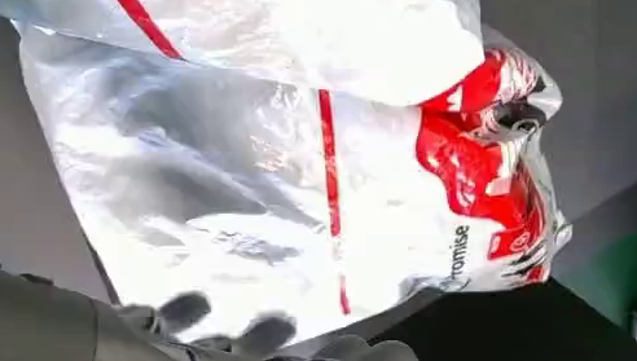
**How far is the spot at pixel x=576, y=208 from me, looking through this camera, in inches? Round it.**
Estimated at 19 inches.

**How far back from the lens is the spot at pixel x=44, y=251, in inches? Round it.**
Somewhere near 11 inches.

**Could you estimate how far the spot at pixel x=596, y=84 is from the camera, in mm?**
About 407 millimeters.

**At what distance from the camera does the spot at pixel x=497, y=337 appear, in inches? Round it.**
Estimated at 14 inches.

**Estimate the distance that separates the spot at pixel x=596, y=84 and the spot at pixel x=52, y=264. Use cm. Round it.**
Close to 37 centimeters.

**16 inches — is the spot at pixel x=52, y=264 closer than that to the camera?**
Yes

